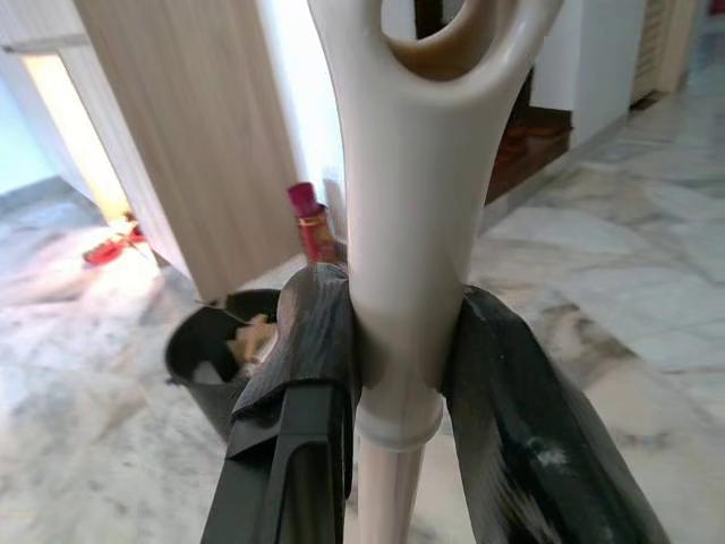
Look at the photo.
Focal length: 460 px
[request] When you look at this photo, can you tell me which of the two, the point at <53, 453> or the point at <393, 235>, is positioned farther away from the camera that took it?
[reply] the point at <53, 453>
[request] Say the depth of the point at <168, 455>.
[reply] 103.1 cm
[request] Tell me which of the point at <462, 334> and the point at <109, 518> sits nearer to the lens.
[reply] the point at <462, 334>
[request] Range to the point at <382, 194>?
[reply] 6.7 cm
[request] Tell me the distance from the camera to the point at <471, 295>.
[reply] 8.6 cm
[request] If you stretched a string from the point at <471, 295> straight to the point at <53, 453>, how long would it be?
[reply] 131.9 cm
